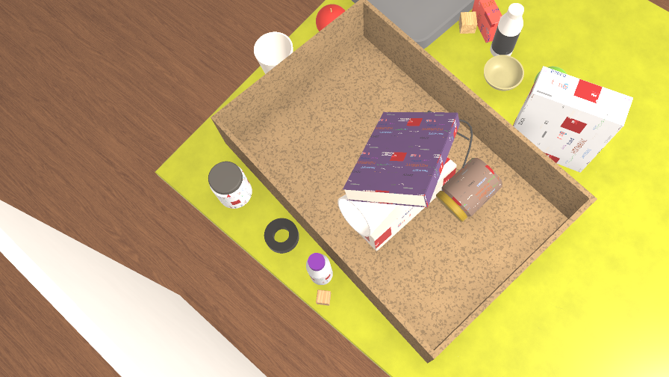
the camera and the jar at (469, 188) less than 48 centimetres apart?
No.
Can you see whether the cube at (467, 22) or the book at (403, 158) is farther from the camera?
The cube.
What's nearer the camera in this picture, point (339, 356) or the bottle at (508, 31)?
The bottle at (508, 31).
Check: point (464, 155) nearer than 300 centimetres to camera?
Yes.
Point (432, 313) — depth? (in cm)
105.4 centimetres.
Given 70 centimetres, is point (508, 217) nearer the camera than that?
No.
